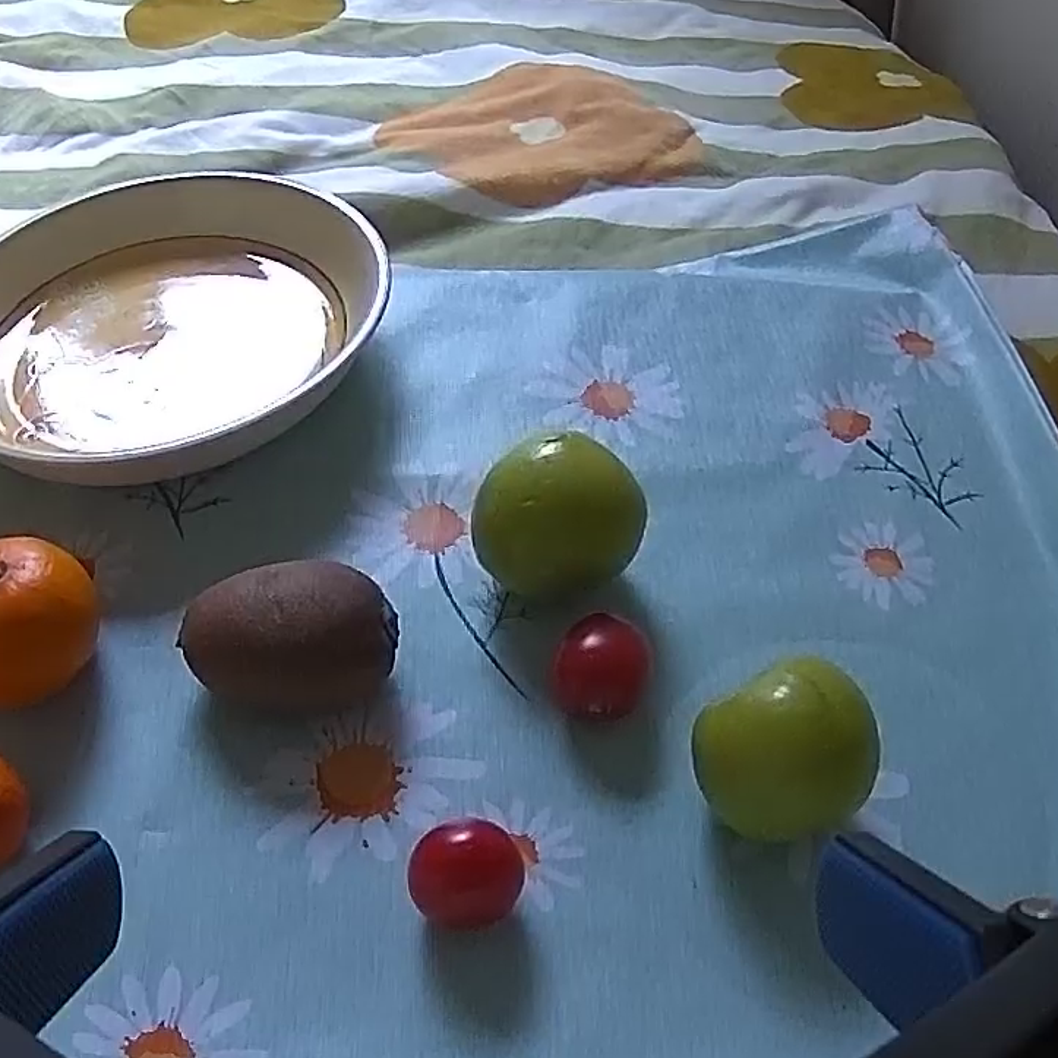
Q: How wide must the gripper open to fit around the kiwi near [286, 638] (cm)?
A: 4.5
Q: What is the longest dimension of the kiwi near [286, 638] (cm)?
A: 6.7
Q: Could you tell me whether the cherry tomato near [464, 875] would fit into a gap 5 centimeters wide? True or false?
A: true
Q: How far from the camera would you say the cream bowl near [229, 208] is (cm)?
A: 48.4
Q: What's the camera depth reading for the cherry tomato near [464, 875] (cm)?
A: 27.8
